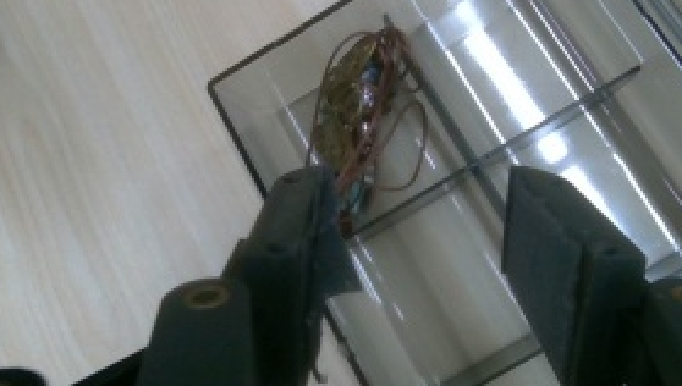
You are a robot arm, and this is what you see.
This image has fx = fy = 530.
Does the spot at (138,321) fall at a range of less than 11 centimetres from the camera? Format: JSON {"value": false}
Depth of the spot at (121,279) from the viewer in cm? Round it. Format: JSON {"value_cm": 21}
Estimate the distance that separates the spot at (487,384) and the spot at (421,128). Answer in cm. Round it. Format: JSON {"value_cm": 9}
What's the range from the camera to the spot at (191,206) in cm? Round it. Format: JSON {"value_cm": 21}
Under 29 centimetres from the camera, the spot at (421,128)? Format: JSON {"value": true}
need distance the spot at (191,206) to the spot at (485,216)
Answer in cm. Round it. Format: JSON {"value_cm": 11}
Does the spot at (487,384) sit beyond the 10 centimetres mark from the camera? Format: JSON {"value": true}
What's the camera depth reading for the spot at (206,274) in cm? Round it. Format: JSON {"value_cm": 21}
